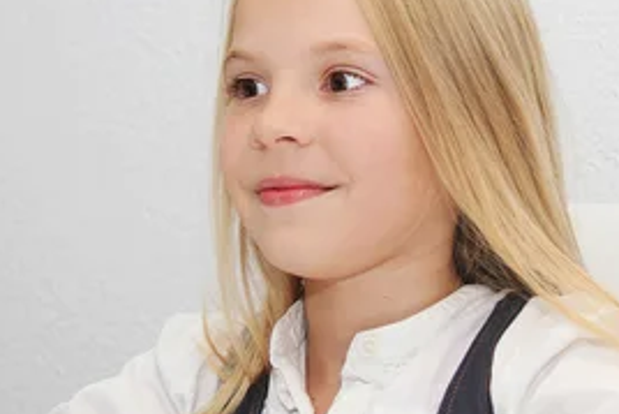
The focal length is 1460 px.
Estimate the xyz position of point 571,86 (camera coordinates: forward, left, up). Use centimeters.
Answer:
(134, -24, 11)

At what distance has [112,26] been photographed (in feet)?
5.36

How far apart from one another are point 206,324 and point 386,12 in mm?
273

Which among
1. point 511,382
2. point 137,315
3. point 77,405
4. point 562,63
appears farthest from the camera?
point 137,315

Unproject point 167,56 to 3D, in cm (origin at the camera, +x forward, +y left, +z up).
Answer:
(160, 16, 16)

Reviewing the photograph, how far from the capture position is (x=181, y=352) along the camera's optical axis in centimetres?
101

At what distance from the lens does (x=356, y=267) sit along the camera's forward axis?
88 centimetres

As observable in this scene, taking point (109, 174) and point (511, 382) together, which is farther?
point (109, 174)

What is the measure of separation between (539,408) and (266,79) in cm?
26

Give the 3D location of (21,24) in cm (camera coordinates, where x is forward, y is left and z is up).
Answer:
(171, 34, 21)

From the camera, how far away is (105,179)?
1.64m

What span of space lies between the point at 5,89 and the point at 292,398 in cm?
91

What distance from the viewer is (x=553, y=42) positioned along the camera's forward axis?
1351 millimetres

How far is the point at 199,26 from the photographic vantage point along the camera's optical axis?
1.57 metres

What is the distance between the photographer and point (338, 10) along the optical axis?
86cm

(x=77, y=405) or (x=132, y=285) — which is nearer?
(x=77, y=405)

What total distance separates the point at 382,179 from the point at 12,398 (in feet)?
3.25

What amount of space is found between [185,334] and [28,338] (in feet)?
2.38

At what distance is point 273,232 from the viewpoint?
866 mm

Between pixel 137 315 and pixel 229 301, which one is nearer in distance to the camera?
pixel 229 301

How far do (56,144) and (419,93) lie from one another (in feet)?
2.94

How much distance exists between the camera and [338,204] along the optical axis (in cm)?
86

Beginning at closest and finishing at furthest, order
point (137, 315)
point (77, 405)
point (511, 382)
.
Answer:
point (511, 382) → point (77, 405) → point (137, 315)
